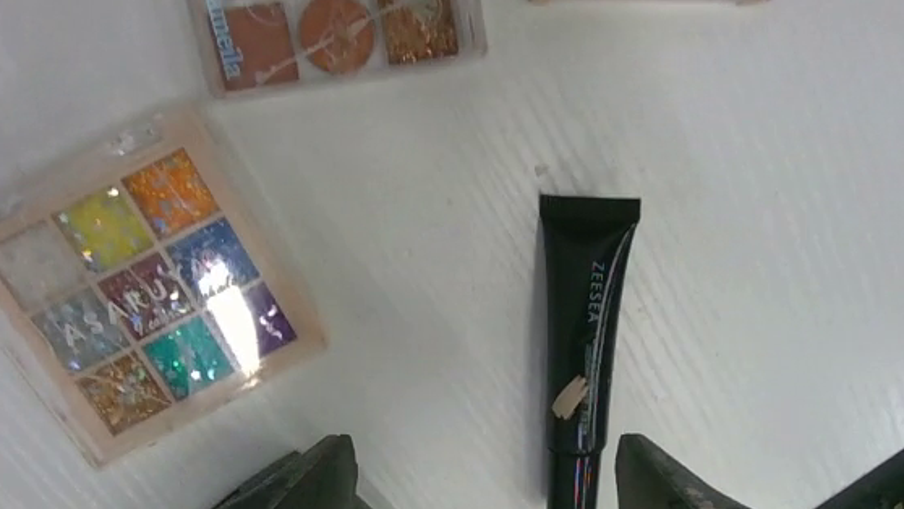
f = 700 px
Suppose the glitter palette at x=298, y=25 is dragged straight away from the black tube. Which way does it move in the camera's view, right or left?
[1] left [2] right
1
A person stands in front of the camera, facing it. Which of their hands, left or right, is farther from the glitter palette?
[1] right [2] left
2
